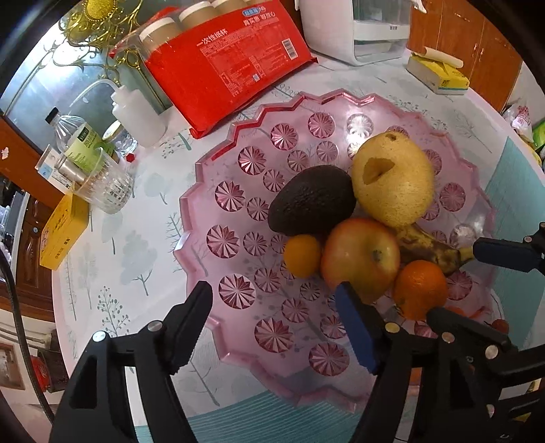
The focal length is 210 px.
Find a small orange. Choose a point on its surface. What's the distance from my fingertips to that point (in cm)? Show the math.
Where the fingertips would meet: at (270, 285), depth ≈ 13.1 cm
Small orange: at (301, 256), depth ≈ 16.1 cm
Ahead = object depth − fingertip depth = 16.1 − 13.1 = 3.0 cm
Right of the fingertips ≈ 2.4 cm
Down from the fingertips ≈ -1.5 cm
Distance = √(ahead² + right² + down²) = √(3.0² + 2.4² + (-1.5)²) = 4.1 cm
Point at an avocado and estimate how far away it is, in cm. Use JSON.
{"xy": [312, 199], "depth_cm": 15.8}
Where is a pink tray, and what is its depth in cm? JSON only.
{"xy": [201, 211], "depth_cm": 16.7}
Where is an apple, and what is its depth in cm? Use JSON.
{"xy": [359, 256], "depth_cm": 12.8}
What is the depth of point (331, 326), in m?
0.15
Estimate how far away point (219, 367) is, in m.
0.17
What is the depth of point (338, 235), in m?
0.14
